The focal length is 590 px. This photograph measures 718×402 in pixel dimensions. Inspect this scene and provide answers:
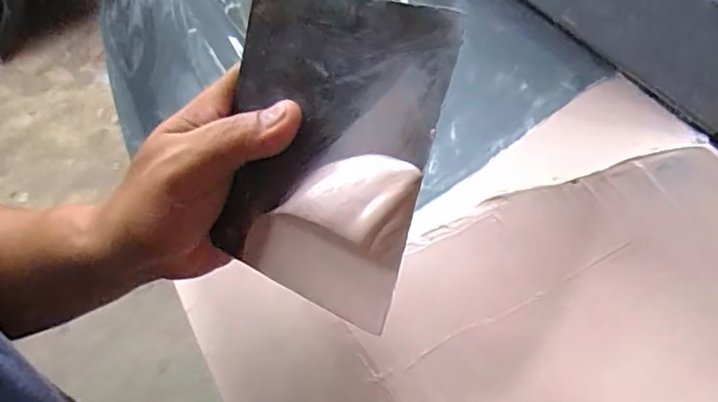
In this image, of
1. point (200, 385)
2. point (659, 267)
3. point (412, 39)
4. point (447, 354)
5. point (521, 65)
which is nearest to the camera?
point (412, 39)

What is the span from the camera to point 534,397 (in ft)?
0.989

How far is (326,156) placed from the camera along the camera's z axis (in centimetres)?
26.6

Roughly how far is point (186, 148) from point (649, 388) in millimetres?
237

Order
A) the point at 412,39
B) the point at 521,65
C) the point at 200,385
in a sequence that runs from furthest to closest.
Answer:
the point at 200,385
the point at 521,65
the point at 412,39

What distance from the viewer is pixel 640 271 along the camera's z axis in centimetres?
27.8

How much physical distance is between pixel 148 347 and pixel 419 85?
5.964 ft

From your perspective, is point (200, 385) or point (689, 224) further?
point (200, 385)

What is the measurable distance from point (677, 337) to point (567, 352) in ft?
0.167

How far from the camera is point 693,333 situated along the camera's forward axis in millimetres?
263

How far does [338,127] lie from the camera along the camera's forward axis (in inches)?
10.32

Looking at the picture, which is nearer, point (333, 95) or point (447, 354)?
point (333, 95)

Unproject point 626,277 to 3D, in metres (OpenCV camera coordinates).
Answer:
(0.127, 0.036, 0.282)

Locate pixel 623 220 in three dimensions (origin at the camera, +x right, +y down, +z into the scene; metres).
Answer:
(0.126, 0.009, 0.282)

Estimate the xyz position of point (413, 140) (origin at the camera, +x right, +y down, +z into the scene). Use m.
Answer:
(0.023, -0.026, 0.250)

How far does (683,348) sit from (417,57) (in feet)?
0.574

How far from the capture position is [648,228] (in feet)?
0.897

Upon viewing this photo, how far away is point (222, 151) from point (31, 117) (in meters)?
2.740

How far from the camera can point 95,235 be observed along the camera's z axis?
30.0cm

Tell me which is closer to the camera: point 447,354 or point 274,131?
point 274,131

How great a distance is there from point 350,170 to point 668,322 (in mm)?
160

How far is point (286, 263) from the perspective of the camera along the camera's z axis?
0.282 meters

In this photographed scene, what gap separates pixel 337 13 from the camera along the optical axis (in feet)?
0.835
